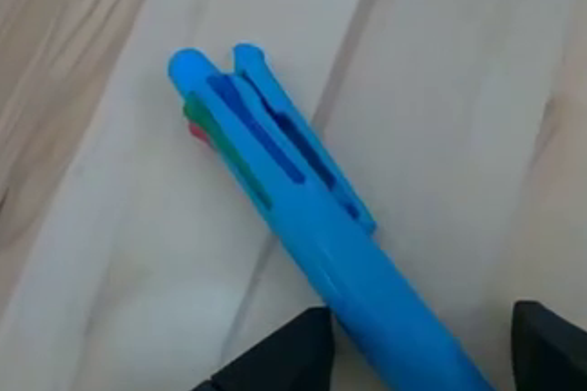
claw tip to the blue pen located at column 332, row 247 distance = 3.2 cm
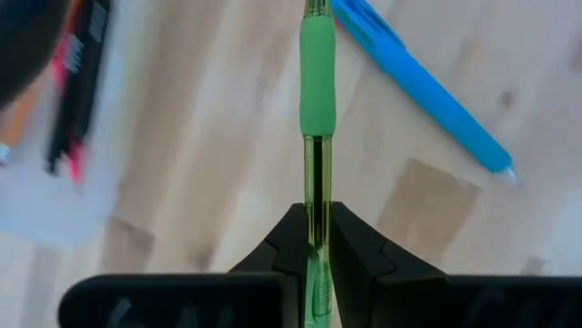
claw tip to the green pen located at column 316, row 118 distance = 4.0 cm
